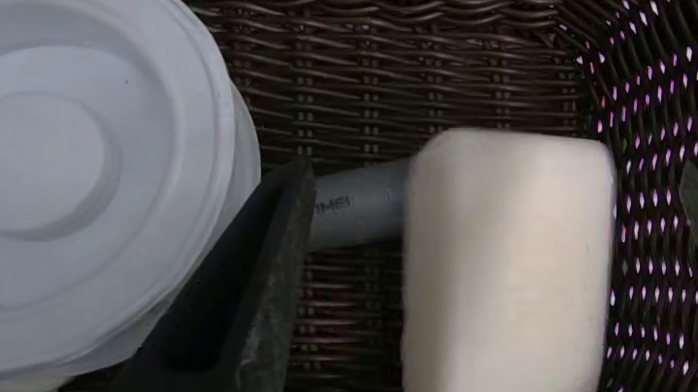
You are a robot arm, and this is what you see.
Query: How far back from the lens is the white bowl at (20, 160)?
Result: about 17.8cm
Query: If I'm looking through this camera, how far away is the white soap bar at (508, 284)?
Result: about 16.5cm
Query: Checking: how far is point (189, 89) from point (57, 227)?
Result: about 4.9cm
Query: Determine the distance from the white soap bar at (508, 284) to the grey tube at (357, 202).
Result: about 5.7cm
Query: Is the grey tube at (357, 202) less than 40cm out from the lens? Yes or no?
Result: yes
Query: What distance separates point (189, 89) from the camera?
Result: about 17.0cm
